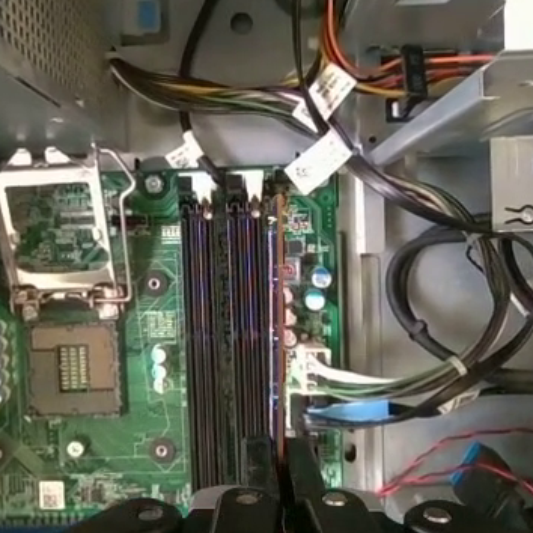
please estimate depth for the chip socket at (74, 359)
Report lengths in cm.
The chip socket at (74, 359) sits about 26.5 cm away.
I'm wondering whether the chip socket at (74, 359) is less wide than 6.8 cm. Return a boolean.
true
